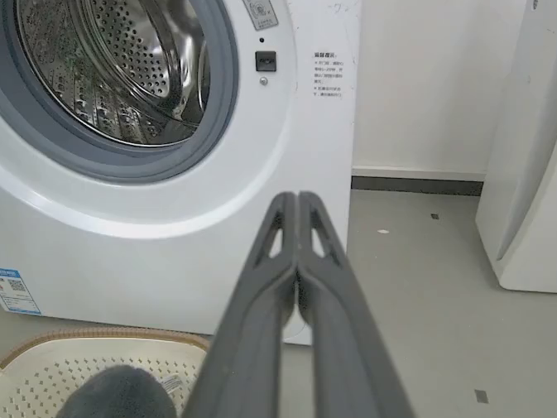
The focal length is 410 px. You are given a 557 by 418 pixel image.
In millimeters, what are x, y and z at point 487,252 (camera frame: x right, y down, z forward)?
(425, 87, 818)

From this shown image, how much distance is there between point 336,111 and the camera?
0.427 m

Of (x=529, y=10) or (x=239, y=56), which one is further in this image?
(x=529, y=10)

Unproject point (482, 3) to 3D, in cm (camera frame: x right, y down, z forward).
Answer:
(40.6, -40.7, 76.3)

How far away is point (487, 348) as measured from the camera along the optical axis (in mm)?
678

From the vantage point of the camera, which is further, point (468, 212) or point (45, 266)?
point (468, 212)

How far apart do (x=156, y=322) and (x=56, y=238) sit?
209 millimetres

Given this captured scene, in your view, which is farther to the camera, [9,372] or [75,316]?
[75,316]

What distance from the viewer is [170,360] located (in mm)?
565

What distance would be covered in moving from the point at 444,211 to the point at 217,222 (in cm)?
66.2

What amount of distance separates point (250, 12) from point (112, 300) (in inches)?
20.04

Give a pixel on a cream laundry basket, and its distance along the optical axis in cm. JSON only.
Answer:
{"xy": [10, 384], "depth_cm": 53.0}

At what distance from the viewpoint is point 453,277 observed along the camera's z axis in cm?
81.2

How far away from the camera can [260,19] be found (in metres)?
0.403

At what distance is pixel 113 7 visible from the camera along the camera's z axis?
69.6 cm

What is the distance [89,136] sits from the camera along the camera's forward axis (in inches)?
23.77

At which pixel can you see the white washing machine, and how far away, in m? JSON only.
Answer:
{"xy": [126, 252], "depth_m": 0.608}

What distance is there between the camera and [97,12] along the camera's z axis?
2.157ft

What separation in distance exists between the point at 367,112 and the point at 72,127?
24.62 inches
